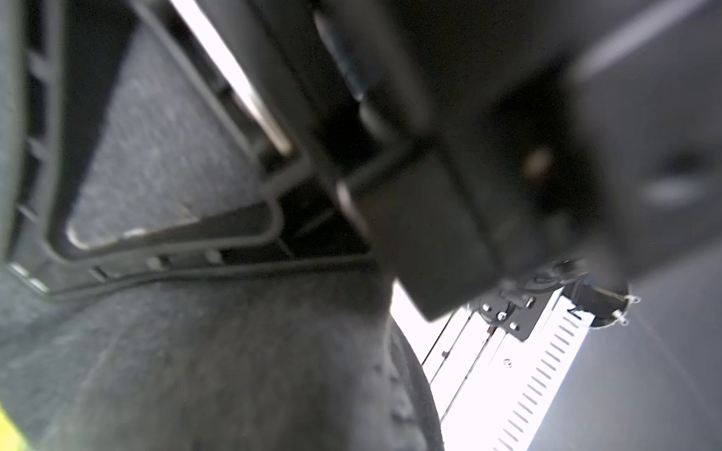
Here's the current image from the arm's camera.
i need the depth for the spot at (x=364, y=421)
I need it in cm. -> 5.5 cm
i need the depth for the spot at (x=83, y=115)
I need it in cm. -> 5.0 cm
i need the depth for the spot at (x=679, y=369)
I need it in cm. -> 35.2 cm
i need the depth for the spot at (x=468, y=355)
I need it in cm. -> 38.4 cm
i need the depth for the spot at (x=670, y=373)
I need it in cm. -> 35.2 cm
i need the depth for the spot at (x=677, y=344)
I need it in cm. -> 36.0 cm
